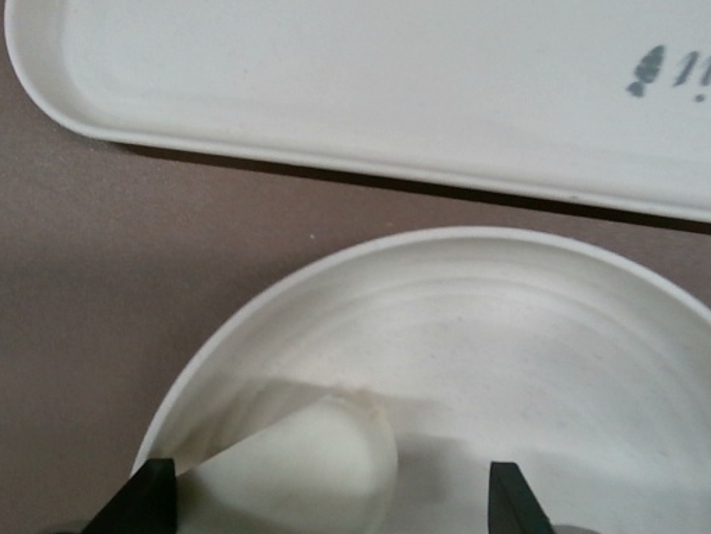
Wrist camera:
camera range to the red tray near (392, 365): not in this picture
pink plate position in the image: no pink plate in view
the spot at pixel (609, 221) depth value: 6.5 in
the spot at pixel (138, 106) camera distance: 6.7 in
